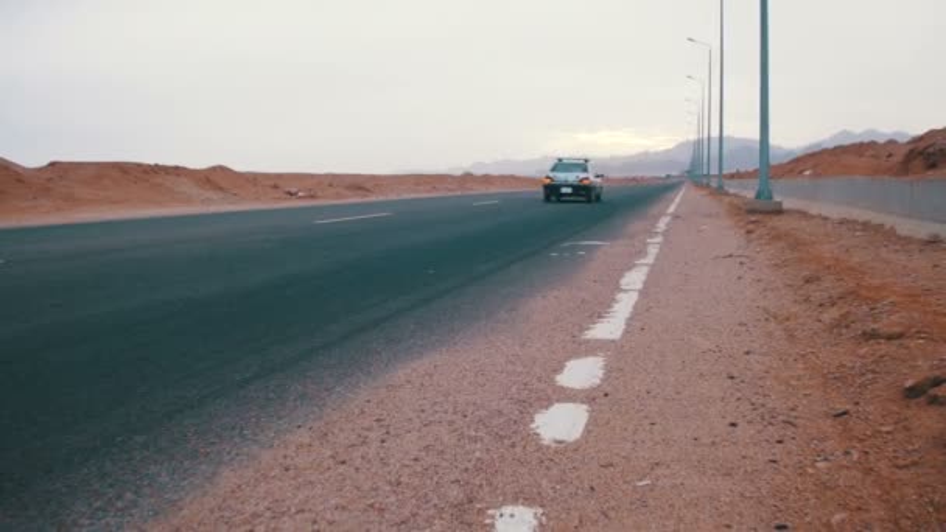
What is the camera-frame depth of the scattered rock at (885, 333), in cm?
537.9
